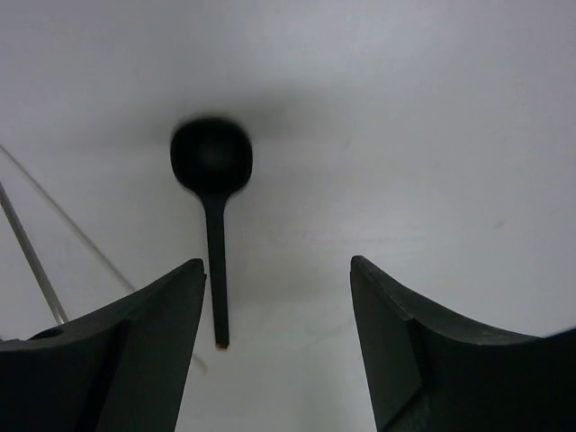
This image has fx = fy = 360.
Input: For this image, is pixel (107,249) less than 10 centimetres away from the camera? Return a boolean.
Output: false
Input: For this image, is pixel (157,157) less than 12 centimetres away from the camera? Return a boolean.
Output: false
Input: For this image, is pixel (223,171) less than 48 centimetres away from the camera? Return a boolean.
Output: true
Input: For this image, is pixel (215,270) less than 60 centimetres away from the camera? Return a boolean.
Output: true
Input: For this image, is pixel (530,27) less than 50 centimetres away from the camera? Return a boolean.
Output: true
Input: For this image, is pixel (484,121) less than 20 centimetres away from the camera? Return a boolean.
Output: false
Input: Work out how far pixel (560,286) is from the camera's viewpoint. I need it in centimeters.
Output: About 28.7 centimetres.
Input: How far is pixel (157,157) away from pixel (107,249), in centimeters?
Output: ~7.8 centimetres
